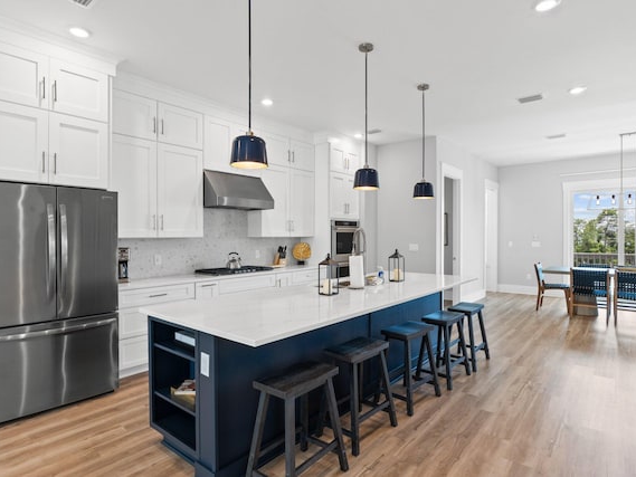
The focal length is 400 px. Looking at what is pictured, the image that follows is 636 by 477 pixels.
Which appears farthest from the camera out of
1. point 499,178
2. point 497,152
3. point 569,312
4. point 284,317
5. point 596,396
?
point 499,178

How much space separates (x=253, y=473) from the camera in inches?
79.9

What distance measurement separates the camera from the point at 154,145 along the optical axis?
4006 mm

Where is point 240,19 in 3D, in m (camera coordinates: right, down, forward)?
(-0.55, -1.56, 2.85)

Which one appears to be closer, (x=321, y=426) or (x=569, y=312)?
(x=321, y=426)

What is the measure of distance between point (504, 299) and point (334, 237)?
3.95 meters

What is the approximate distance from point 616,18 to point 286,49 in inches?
95.6

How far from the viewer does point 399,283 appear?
363 cm

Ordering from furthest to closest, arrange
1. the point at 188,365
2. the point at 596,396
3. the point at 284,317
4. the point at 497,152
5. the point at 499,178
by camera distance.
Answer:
the point at 499,178, the point at 497,152, the point at 596,396, the point at 188,365, the point at 284,317

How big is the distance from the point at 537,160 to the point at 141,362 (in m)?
7.88

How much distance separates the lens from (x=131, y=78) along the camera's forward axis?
3.81 meters

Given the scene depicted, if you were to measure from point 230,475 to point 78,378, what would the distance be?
1720mm

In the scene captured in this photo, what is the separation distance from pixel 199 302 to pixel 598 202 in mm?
7563

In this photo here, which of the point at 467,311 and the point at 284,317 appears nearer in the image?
the point at 284,317

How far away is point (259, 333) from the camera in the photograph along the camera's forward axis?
186 cm

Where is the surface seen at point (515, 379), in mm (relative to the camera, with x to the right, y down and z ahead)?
(1773, 1261, 3526)

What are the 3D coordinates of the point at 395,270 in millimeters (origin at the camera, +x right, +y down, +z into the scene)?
(736, 309, 3774)

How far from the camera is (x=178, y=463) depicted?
2.32 meters

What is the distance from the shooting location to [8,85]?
9.41ft

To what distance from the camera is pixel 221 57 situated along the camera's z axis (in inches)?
135

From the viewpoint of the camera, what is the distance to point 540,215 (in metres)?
8.16

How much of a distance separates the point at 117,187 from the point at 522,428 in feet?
12.5

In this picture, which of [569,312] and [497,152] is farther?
[497,152]
